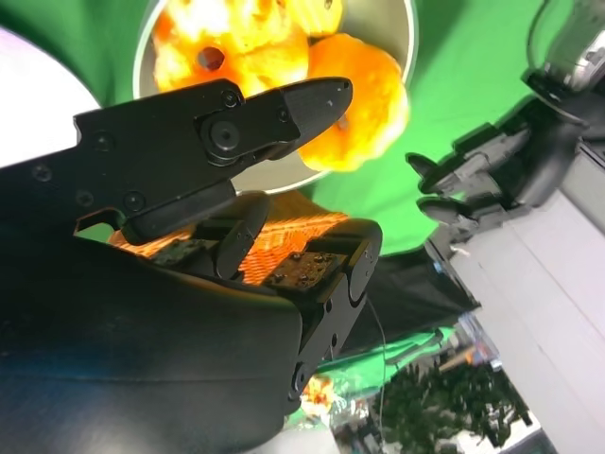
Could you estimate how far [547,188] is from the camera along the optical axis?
32.0cm

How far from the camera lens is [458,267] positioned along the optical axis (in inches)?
104.78

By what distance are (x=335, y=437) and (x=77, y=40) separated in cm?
187.1

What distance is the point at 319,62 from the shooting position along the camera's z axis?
0.29 meters

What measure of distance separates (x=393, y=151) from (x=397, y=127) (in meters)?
0.25

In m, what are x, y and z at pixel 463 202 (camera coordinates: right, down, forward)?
(0.151, -0.022, 0.353)

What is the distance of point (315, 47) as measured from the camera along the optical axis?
29.1 cm

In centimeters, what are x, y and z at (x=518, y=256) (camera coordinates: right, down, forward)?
(129.6, 18.7, 223.3)

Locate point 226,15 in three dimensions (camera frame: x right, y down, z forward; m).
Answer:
(-0.050, -0.132, 0.228)

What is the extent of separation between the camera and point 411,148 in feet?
1.72

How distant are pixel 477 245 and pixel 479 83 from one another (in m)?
2.26

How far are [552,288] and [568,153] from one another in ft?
7.06

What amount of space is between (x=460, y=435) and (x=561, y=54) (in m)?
4.36

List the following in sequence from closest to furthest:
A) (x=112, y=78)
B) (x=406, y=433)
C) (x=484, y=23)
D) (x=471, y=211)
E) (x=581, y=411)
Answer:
(x=112, y=78)
(x=471, y=211)
(x=484, y=23)
(x=581, y=411)
(x=406, y=433)

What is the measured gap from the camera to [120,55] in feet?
0.91

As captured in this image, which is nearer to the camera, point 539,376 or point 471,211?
point 471,211

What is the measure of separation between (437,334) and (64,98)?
1.14 m

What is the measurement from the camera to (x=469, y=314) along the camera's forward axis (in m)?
1.17

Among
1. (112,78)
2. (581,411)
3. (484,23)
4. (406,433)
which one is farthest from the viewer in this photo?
(406,433)

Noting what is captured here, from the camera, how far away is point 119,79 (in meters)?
0.29

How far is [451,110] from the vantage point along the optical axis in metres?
0.49

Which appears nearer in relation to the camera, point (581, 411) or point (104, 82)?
point (104, 82)
